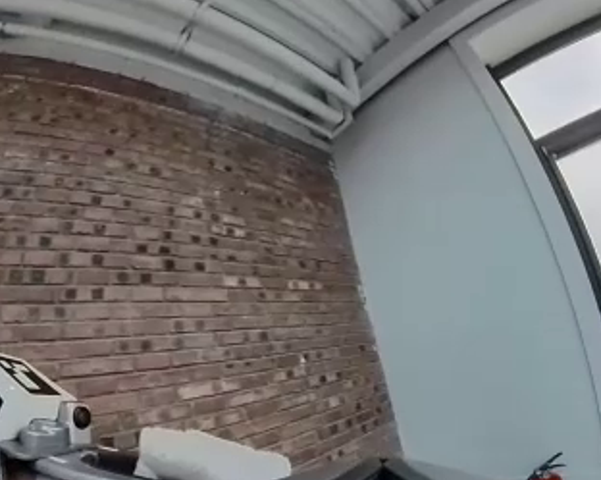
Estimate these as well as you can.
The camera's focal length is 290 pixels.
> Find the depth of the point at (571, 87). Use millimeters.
Around 1164 millimeters.
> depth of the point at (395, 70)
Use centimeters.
Around 174.9 centimeters.
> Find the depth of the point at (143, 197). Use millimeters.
Around 1210 millimeters.
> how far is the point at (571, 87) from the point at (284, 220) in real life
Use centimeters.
Around 177.1 centimeters.
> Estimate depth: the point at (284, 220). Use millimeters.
Around 1600 millimeters.
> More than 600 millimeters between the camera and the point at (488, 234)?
Yep.
